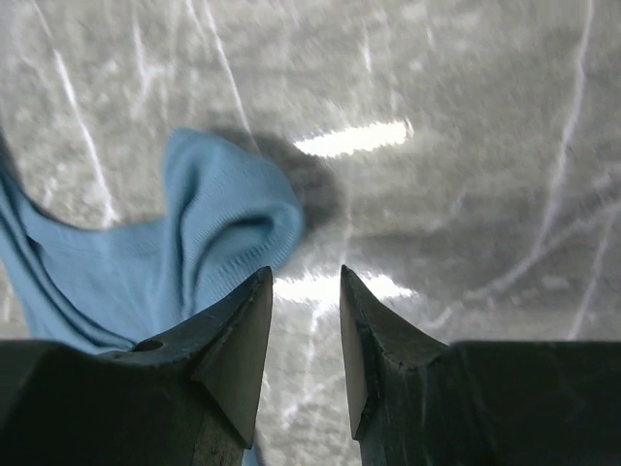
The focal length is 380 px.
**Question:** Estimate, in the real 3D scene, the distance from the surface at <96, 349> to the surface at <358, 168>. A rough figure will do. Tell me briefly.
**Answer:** approx 22 cm

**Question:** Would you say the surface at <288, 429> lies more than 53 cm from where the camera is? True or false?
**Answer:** false

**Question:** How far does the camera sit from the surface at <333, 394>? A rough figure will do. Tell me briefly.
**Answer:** About 20 cm from the camera.

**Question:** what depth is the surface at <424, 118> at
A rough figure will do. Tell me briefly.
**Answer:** Estimated at 15 cm.

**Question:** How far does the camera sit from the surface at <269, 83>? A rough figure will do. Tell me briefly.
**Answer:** Depth: 17 cm.

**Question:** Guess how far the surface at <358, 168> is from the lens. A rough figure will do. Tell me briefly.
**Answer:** 17 cm or so.

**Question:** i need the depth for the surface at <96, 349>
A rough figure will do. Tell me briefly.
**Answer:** Around 25 cm.

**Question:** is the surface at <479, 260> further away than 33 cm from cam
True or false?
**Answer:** false

